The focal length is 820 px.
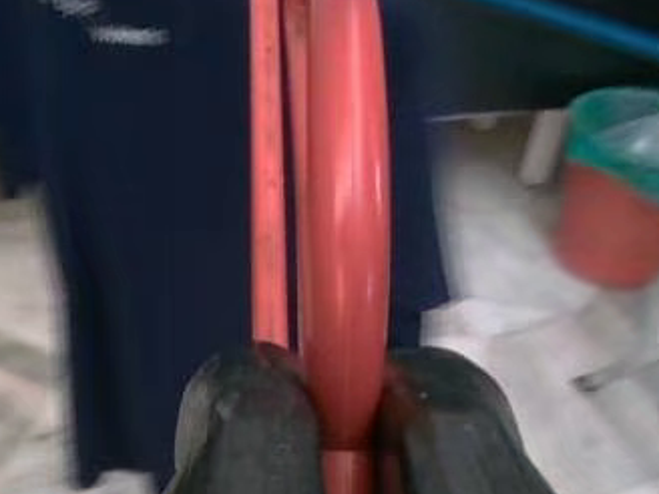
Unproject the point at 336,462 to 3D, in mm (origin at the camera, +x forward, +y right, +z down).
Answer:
(83, 1, 22)

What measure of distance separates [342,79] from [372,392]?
0.111 feet

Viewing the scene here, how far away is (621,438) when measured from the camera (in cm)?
108.9

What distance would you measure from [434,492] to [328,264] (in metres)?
0.029

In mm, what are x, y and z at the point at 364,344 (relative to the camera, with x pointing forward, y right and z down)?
(85, 4, 10)

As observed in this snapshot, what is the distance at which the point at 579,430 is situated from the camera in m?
1.095

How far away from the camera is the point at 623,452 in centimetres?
107.0

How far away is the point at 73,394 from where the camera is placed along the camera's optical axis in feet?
2.350

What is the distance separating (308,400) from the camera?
0.082 metres

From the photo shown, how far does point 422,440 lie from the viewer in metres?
0.071

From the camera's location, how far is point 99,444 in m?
0.760

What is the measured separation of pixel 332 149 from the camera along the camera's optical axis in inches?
3.48

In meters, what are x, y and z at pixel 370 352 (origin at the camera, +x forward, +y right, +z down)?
(0.085, 0.004, 0.011)

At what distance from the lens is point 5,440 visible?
98.5 cm
